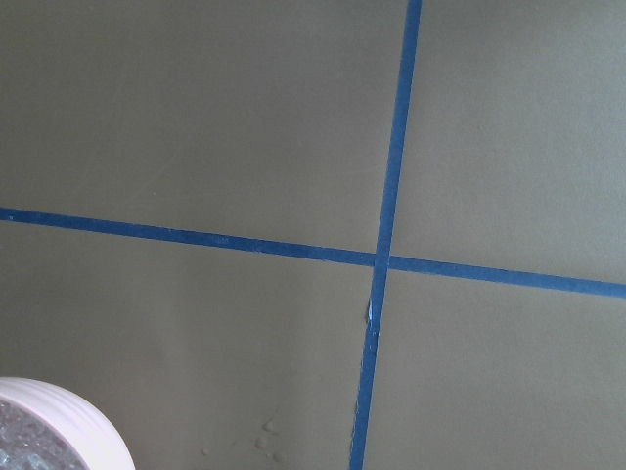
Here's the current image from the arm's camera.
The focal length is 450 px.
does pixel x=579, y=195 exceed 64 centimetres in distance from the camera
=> No.
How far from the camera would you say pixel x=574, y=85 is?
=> Close to 32.8 centimetres.
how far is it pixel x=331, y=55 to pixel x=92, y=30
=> 18.6 centimetres or so.
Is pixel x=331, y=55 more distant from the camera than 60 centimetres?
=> No.
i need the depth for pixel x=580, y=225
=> Close to 32.9 centimetres.
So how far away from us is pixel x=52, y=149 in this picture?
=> It's about 35.2 centimetres away.
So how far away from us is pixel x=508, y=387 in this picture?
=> About 33.3 centimetres.
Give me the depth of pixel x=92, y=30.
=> It's roughly 34.9 centimetres from the lens.
